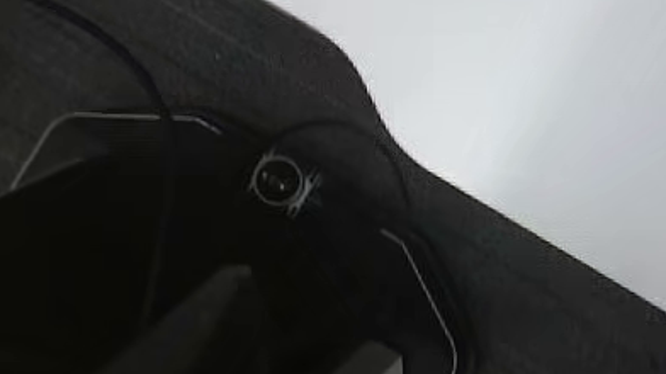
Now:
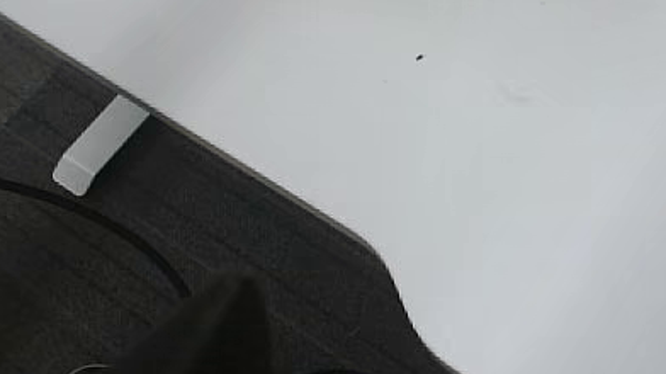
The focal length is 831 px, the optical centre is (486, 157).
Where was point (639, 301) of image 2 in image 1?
[630, 98]
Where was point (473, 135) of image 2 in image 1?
out of view
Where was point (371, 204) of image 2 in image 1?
out of view
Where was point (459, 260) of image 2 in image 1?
[432, 58]
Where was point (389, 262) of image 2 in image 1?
[354, 62]
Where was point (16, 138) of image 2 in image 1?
out of view
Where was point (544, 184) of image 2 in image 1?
out of view
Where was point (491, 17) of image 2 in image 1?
out of view
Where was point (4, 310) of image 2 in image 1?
out of view
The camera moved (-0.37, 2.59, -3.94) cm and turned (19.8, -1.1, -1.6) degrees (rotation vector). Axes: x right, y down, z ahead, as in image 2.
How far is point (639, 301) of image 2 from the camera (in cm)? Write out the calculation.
Same point in image 1: (630, 98)
Lens distortion: small
With the camera's turn undone = (630, 98) rotated by (-19.8, 1.1, 1.6) degrees = (650, 396)
Parallax in y = 396 - 301 = 95 px
Pixels from centre = 396 - 157 = 239 px
Depth = (focal length * move down - pixels from centre * move ahead) / parallax = (831 * 2.59 - 239 * (-3.94)) / 95 = (2152.29 - (-941.66)) / 95 = 3093.95 / 95 = 32.6 cm
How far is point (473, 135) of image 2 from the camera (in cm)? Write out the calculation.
Same point in image 1: out of view, so can't triangulate
Depth by eye ≈ 35.6 cm
